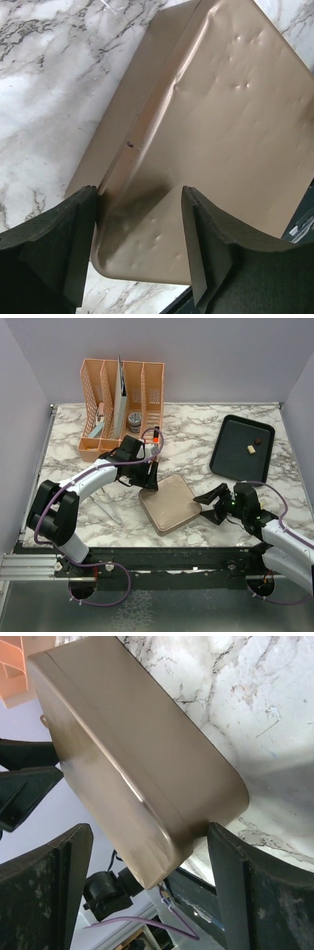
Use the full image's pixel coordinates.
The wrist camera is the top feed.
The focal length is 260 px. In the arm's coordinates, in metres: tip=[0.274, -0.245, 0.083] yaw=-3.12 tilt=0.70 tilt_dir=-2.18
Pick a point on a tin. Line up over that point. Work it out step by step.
Tin: at (228, 125)
Going straight down, the gripper lands at: (140, 192)
Error right in the picture ≈ 0.060 m
Error up in the picture ≈ 0.035 m
Picture right, in the arm's axes = (cos(yaw), sin(yaw)) = (cos(-3.12), sin(-3.12)) = (-1.000, -0.022)
Picture up, in the arm's axes = (-sin(yaw), cos(yaw)) = (0.022, -1.000)
Move = error right · picture right + error up · picture up = 0.060 · (-1.000, -0.022) + 0.035 · (0.022, -1.000) = (-0.059, -0.036) m
Target = tip + move = (0.274, -0.245) + (-0.059, -0.036) = (0.215, -0.281) m
Distance to move = √((-0.059)² + (-0.036)²) = 0.069 m
Already lined up (within 0.02 m)? 0.069 ≥ 0.02, so no
